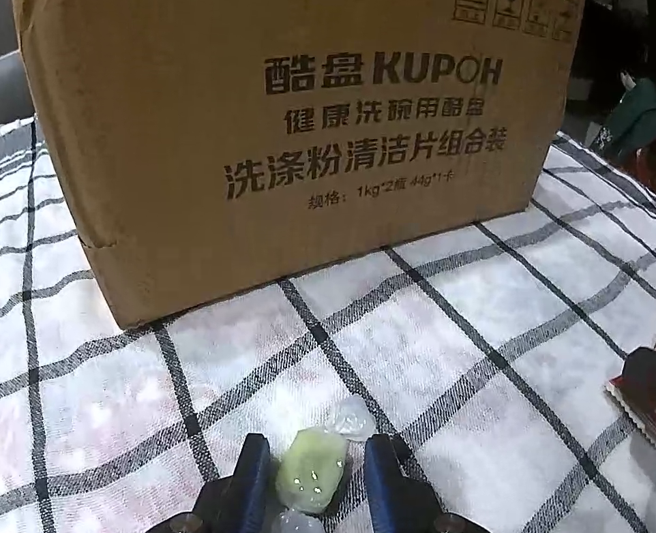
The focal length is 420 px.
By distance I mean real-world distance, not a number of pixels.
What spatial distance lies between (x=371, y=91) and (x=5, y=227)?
249 mm

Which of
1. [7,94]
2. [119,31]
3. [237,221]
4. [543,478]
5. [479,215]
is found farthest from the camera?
[7,94]

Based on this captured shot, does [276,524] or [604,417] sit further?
[604,417]

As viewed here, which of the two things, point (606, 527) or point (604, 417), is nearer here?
point (606, 527)

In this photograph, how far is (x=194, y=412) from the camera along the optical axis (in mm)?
130

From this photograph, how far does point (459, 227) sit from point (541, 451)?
0.422ft

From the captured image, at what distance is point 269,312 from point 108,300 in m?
0.064

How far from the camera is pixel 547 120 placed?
0.191 metres

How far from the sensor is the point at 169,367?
14.5cm

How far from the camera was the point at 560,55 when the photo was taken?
6.47 inches

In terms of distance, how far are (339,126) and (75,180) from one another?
8.9 centimetres

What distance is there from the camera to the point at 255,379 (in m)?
0.142

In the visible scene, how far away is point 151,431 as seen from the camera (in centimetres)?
12.3

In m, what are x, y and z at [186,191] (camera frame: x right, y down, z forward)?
(-0.045, -0.026, 0.130)

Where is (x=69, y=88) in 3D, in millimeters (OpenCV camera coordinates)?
(-68, -52, 90)

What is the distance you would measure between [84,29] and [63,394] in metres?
0.127

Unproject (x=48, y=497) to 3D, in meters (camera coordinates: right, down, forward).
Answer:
(-0.094, 0.072, 0.100)

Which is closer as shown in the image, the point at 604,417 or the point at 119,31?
the point at 119,31

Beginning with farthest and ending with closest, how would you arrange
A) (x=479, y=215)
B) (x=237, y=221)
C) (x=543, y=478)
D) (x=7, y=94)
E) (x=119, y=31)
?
(x=7, y=94) > (x=479, y=215) > (x=237, y=221) > (x=543, y=478) > (x=119, y=31)

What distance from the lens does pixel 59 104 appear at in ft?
0.301

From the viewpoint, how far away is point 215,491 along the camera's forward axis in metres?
0.084

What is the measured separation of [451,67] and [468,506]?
6.13 inches

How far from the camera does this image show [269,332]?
159mm
